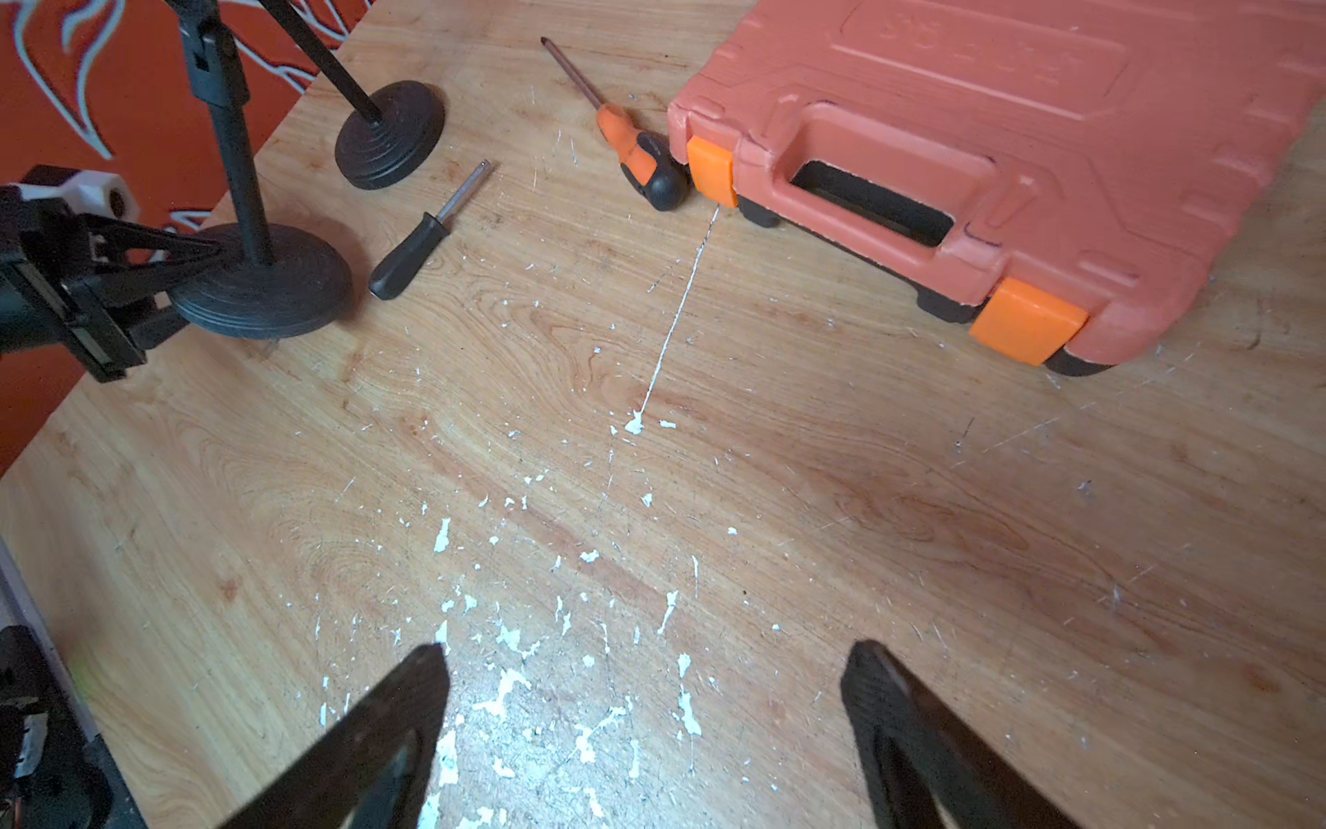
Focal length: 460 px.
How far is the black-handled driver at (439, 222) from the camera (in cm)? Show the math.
Physical size ≈ 14.2 cm
Opposite edges: (374, 295), (491, 165)
Apparent size = √((491 - 374)² + (295 - 165)²) = 175 px
Distance = focal length · physical size / apparent size = 460 · 14.2 / 175 = 37.3 cm
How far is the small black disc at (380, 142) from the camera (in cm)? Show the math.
Physical size ≈ 11.2 cm
Opposite edges: (345, 176), (433, 94)
Apparent size = √((433 - 345)² + (176 - 94)²) = 120 px
Distance = focal length · physical size / apparent size = 460 · 11.2 / 120 = 42.9 cm
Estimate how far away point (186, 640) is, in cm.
32.8
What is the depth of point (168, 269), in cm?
30.8
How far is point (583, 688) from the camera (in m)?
0.25
